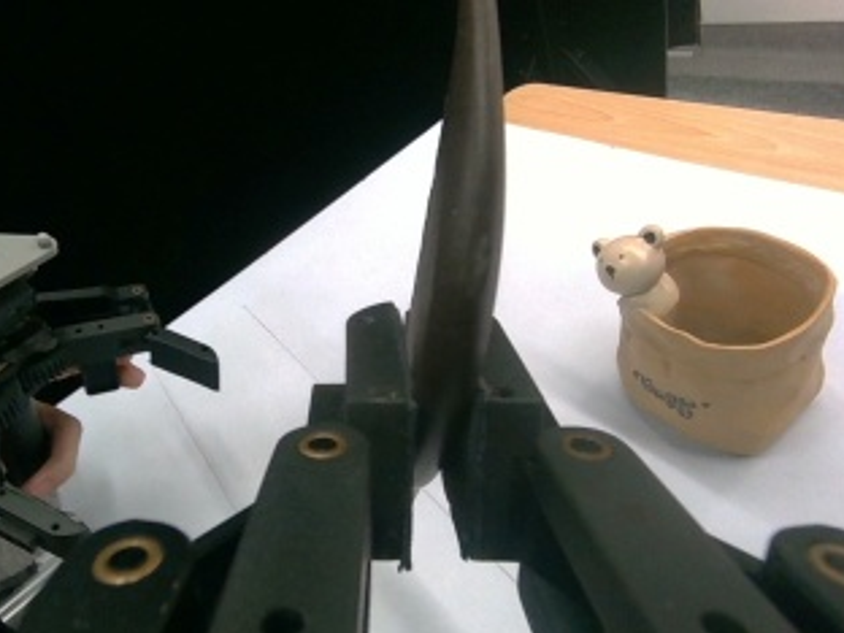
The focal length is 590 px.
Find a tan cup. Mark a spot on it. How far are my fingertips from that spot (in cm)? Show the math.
Where the fingertips would meet: pixel (410, 369), depth ≈ 11.2 cm
Tan cup: pixel (720, 361), depth ≈ 22.7 cm
Forward = object depth - fingertip depth = 22.7 - 11.2 = 11.5 cm
Right of the fingertips ≈ 13.0 cm
Down from the fingertips ≈ 0.6 cm
Straight-line distance = sqrt(forward^2 + right^2 + down^2) = sqrt(11.5^2 + 13.0^2 + 0.6^2) = 17.4 cm
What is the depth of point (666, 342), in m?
0.242
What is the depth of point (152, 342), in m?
0.297
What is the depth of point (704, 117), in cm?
48.4
